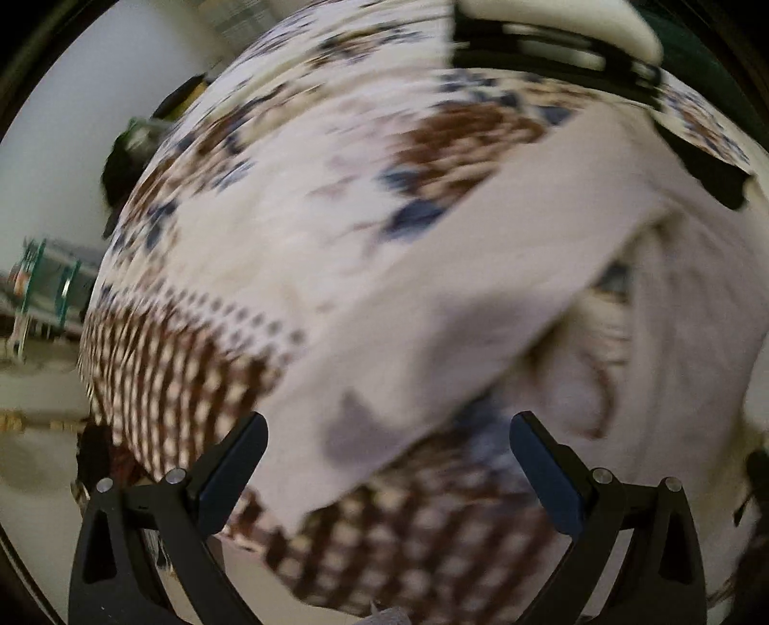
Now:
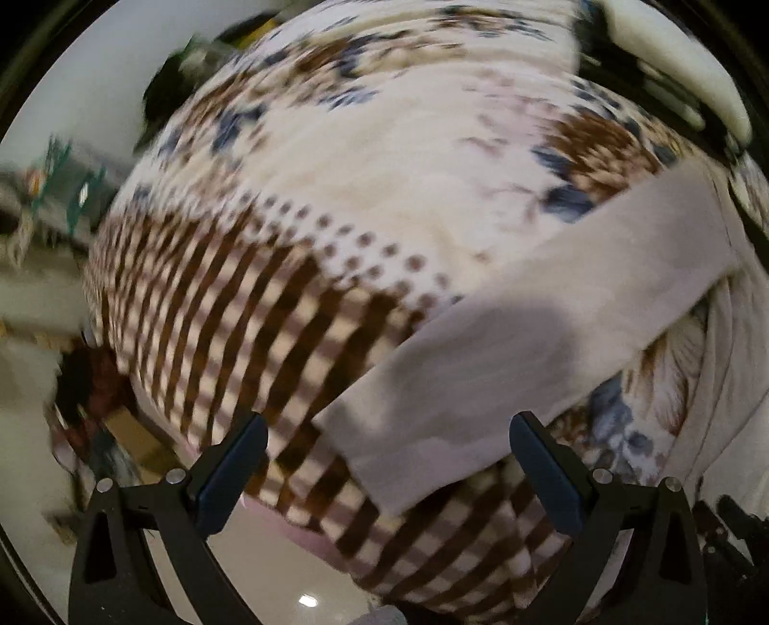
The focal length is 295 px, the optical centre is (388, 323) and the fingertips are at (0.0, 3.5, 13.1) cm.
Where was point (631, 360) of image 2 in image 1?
[504, 372]
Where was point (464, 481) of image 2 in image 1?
[336, 505]
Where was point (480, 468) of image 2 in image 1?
[347, 495]
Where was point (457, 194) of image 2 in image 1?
[306, 251]
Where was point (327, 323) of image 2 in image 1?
[224, 389]
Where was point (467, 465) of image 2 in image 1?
[336, 493]
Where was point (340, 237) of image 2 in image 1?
[226, 316]
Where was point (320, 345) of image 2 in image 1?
[223, 406]
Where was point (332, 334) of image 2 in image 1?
[229, 396]
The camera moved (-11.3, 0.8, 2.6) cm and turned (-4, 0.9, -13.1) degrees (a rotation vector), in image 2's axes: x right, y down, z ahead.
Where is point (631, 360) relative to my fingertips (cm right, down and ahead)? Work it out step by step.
Match in image 1: (504, 372)
Lens distortion: too large to triangulate
Estimated depth: about 16.0 cm
Right of the camera: about 17.8 cm
Down from the camera: about 2.8 cm
Offset = (right, down, depth) - fingertips = (17.8, 2.8, 16.0) - (0.0, 3.5, 13.1) = (17.8, -0.7, 2.9) cm
Would closing now pinch that exact spot? no
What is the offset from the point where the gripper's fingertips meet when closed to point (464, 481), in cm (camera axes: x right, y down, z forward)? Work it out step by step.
Match in image 1: (336, 505)
Lens distortion: too large to triangulate
Estimated depth: about 16.1 cm
Right of the camera: about 4.7 cm
Down from the camera: about 9.9 cm
Offset = (right, down, depth) - fingertips = (4.7, 9.9, 16.1) - (0.0, 3.5, 13.1) = (4.7, 6.4, 3.0) cm
Would closing now pinch that exact spot? no
